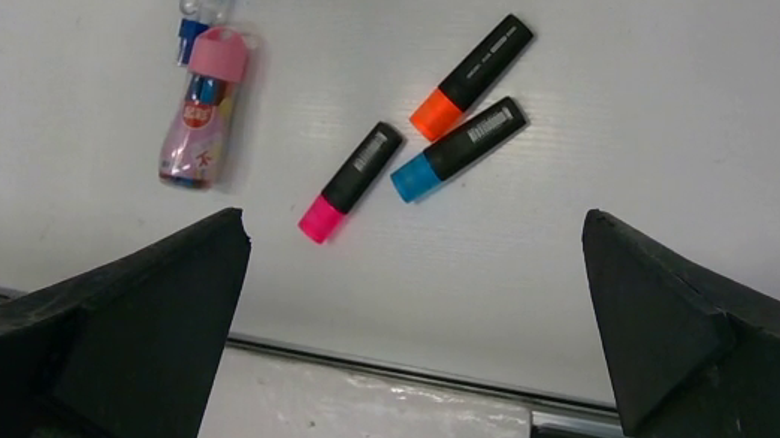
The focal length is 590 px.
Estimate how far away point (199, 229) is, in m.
0.12
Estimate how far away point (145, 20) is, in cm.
53.7
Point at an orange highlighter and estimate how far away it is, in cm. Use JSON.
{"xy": [484, 66], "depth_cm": 40.5}
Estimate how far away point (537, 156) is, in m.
0.40
